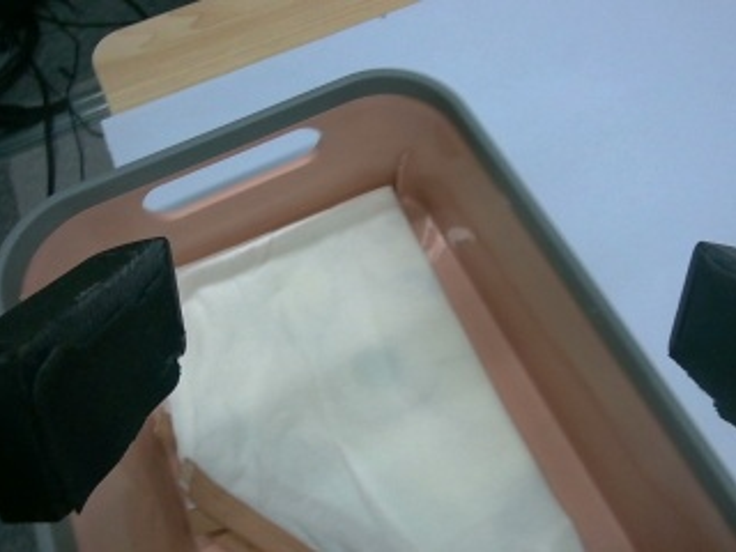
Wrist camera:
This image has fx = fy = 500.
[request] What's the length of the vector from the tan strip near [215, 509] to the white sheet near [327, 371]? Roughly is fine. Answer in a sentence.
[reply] Going straight from the tan strip near [215, 509] to the white sheet near [327, 371] covers 79 millimetres.
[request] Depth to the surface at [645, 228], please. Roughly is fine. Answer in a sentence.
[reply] Relative to the camera, the surface at [645, 228] sits at a depth of 275 millimetres.
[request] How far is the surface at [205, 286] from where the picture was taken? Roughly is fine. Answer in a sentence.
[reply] The surface at [205, 286] appears at a camera distance of 267 millimetres.
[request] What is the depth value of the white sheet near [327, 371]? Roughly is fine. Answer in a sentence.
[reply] From the viewpoint of this photo, the white sheet near [327, 371] is 250 millimetres away.
